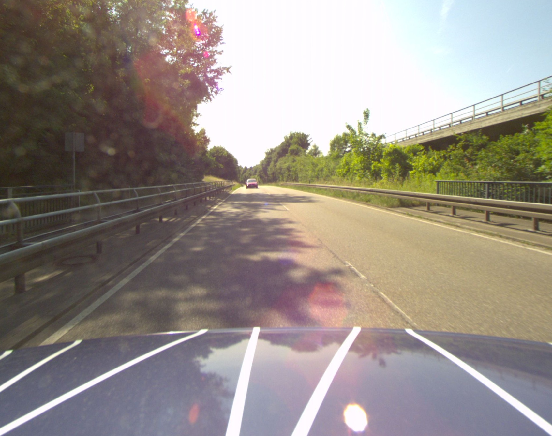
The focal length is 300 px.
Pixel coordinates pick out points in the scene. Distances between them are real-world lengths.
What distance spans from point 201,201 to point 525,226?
14368mm

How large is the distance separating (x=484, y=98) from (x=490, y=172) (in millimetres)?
12135

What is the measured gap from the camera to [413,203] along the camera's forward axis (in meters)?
12.3

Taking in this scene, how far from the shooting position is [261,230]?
9.20 metres

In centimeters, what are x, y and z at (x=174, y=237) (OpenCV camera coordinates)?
(-283, 52, 819)

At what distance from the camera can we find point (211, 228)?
9681 millimetres

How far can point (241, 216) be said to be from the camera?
12351 millimetres

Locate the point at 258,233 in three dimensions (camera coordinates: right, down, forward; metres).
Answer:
(-0.55, 0.42, 8.86)

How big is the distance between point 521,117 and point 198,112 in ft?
105

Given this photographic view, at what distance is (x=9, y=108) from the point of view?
9.66 metres

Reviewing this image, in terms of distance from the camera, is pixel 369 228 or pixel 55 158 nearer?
pixel 369 228

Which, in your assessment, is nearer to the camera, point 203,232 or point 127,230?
point 127,230

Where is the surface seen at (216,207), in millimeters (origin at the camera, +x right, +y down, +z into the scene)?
(-3392, -623, 16596)

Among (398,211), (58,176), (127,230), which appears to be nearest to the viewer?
(127,230)

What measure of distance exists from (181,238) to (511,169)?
10.5 m

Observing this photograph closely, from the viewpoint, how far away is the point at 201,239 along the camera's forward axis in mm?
8046

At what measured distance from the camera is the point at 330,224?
31.8 feet

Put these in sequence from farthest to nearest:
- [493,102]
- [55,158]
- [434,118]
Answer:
1. [434,118]
2. [493,102]
3. [55,158]

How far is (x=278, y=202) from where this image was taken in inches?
692

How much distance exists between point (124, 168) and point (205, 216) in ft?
25.4

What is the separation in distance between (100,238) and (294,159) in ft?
183

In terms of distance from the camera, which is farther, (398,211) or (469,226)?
(398,211)

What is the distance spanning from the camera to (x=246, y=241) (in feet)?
25.4
